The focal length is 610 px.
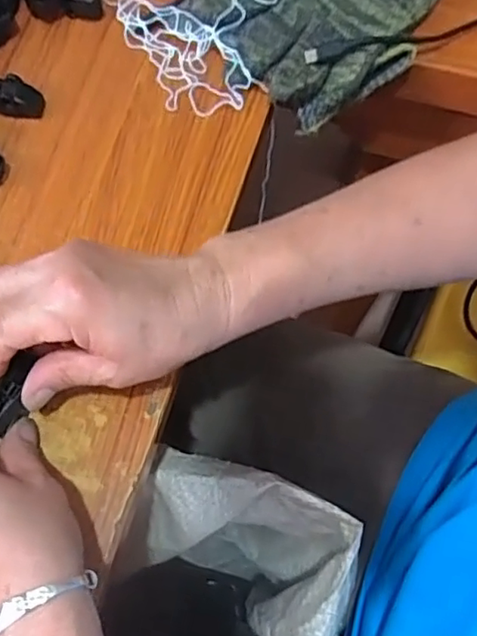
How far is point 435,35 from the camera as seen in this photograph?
489 millimetres

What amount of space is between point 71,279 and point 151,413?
10.6cm

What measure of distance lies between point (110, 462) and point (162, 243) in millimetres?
144

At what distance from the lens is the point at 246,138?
43.9 centimetres

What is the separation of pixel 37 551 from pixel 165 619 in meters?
0.532

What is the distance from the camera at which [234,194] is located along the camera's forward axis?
41.5 cm

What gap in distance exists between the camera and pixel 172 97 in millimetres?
444

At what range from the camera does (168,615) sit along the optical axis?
710 mm

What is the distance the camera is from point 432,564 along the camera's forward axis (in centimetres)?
33.2

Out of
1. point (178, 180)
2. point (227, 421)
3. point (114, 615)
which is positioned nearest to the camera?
point (178, 180)

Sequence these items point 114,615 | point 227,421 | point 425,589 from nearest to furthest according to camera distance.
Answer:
point 425,589, point 227,421, point 114,615

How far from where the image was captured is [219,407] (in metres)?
0.486

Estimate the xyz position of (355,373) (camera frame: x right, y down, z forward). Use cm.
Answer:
(8.8, 4.7, 48.6)

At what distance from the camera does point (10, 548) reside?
24.8cm

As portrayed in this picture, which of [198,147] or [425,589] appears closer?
[425,589]

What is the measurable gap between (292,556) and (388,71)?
1.137ft

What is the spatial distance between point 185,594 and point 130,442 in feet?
1.551

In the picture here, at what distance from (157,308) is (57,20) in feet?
0.934

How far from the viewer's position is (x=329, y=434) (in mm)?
461

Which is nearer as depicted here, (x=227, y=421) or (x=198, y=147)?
(x=198, y=147)

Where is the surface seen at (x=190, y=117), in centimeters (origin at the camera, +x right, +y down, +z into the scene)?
(-3.5, -13.0, 44.1)

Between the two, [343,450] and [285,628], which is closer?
[285,628]

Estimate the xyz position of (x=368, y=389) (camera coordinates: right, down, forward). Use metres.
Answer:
(0.096, 0.058, 0.475)
